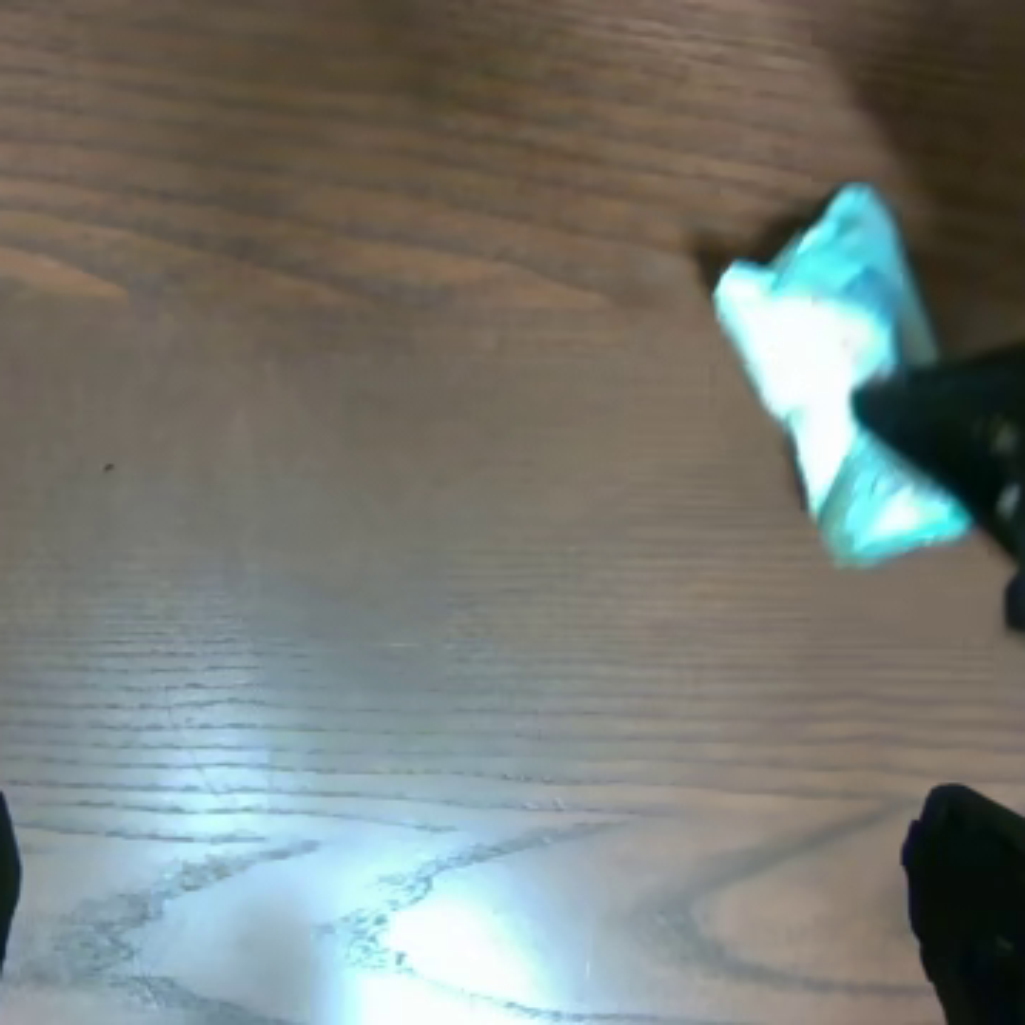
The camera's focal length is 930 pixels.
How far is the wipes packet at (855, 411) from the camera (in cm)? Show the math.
Physical span ≈ 11.7 cm
Edge pixels: (796, 241), (903, 550)
Span in the image = √((903 − 796)² + (550 − 241)²) = 327 px
Depth = focal length × physical span ÷ span in the image = 930 × 11.7 ÷ 327 = 33.3 cm
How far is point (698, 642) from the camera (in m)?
0.333
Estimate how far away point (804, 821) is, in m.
0.343
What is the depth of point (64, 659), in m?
0.301
